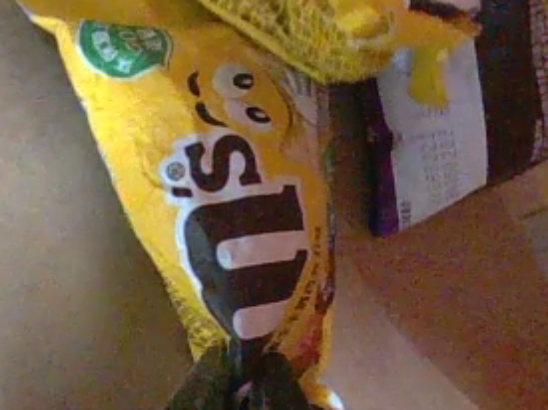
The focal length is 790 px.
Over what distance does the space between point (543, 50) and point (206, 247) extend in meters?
0.099

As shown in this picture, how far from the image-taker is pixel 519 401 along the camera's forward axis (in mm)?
231

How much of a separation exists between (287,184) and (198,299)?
0.083 feet

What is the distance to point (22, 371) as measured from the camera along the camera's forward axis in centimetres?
12.9

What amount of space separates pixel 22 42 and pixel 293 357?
7.3cm

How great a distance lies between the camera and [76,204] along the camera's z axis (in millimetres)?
141

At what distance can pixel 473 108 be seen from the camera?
0.588ft

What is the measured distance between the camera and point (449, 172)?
0.188 meters

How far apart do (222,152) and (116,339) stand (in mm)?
42

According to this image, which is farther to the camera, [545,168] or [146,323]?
[545,168]

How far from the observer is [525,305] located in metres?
0.233

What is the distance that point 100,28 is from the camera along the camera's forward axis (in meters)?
0.130

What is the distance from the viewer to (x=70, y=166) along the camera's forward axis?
142mm

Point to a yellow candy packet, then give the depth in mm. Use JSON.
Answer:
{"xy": [214, 180], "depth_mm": 130}

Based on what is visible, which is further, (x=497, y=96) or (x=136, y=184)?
(x=497, y=96)

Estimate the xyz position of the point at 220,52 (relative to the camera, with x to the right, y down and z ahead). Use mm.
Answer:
(-9, -25, 134)

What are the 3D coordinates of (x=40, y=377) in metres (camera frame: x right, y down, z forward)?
(-0.040, 0.029, 0.132)
